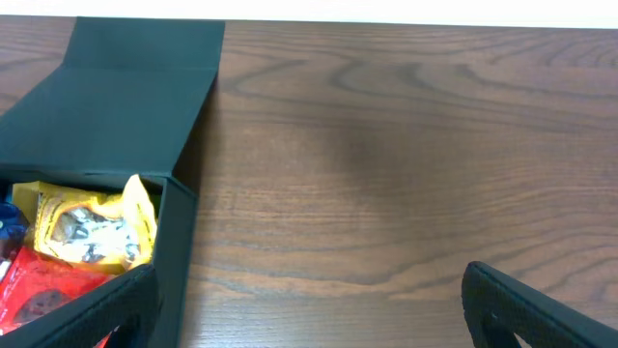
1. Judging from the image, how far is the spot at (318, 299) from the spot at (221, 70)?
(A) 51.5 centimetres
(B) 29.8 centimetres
B
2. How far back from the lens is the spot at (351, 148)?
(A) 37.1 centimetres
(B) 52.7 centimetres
A
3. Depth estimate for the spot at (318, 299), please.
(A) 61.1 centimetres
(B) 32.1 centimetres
B
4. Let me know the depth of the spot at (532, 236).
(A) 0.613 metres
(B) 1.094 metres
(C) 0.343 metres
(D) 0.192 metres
C
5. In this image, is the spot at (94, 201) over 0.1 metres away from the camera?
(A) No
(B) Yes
B
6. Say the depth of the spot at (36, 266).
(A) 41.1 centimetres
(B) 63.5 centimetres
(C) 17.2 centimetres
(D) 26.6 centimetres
D
